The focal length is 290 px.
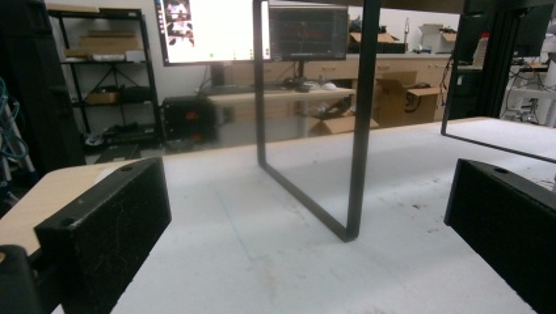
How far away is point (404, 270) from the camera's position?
192mm

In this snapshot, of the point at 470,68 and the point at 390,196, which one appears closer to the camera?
the point at 390,196

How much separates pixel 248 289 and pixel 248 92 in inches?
53.67

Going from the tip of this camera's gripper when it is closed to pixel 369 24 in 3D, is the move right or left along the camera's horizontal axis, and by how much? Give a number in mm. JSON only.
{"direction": "right", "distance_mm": 44}

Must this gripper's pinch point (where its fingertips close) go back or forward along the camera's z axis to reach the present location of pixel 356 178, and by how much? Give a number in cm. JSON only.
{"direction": "forward", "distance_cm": 8.9}

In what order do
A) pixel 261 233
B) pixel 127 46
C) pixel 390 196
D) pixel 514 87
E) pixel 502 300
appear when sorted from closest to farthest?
pixel 502 300 → pixel 261 233 → pixel 390 196 → pixel 514 87 → pixel 127 46

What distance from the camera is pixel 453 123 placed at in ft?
1.998

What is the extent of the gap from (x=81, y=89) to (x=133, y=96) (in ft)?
1.802

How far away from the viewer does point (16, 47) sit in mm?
1659

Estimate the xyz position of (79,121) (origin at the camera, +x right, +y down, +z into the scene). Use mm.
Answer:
(-1931, -358, 2740)

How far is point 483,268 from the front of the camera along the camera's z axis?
19.2 centimetres

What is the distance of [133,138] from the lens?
2.505 meters

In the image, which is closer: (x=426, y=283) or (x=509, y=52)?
(x=426, y=283)

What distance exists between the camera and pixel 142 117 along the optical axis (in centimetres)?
290.1

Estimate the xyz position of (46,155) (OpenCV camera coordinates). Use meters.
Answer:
(-1.500, -0.018, 1.825)

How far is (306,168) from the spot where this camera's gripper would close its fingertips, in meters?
0.260

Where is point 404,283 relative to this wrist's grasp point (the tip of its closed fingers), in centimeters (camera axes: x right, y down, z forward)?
(7.1, 7.3, 6.8)

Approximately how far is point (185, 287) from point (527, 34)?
2.554 meters

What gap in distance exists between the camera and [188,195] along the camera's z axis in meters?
0.303

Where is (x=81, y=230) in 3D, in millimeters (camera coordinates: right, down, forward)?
(-39, 14, 56)

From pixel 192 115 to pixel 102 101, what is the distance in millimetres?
789

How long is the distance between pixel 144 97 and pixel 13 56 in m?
1.034

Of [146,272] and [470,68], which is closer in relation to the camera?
[146,272]

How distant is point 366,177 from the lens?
34.2 cm

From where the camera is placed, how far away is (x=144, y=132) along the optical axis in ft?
8.605

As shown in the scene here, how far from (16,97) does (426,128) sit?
2.254 meters

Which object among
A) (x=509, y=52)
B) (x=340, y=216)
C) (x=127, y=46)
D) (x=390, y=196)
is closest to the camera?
(x=340, y=216)
